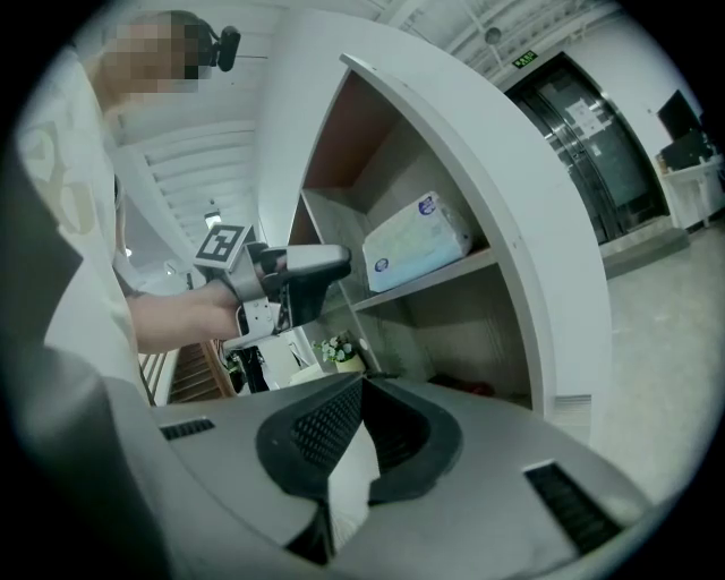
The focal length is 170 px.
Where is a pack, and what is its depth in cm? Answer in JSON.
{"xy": [417, 241], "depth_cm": 19.9}
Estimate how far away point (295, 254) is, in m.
0.199
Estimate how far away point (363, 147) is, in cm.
28.2
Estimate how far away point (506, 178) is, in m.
0.161
